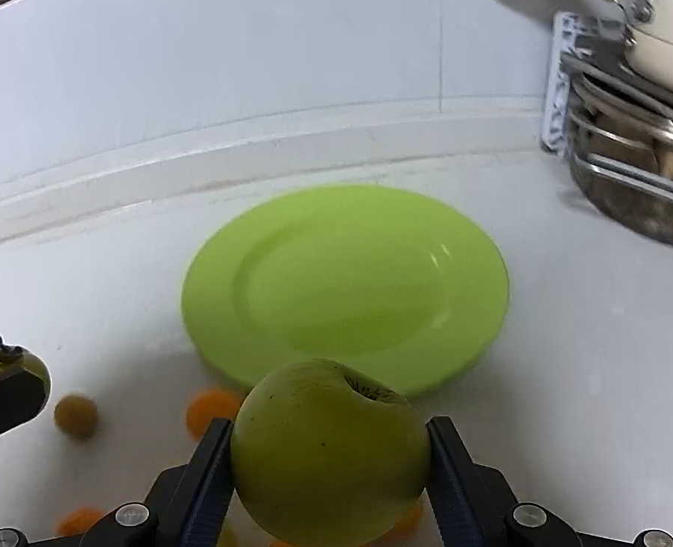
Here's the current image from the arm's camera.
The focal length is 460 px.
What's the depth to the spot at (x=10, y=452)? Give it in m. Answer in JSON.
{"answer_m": 0.222}
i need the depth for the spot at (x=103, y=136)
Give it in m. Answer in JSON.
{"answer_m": 0.405}
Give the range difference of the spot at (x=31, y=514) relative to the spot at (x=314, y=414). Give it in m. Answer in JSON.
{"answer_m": 0.098}
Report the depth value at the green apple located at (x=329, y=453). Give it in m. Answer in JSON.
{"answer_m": 0.089}
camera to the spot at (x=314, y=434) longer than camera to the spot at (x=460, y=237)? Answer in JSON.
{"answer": false}
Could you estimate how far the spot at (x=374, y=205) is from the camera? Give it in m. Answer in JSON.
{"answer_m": 0.375}
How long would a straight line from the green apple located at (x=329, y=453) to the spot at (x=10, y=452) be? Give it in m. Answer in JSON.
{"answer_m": 0.258}
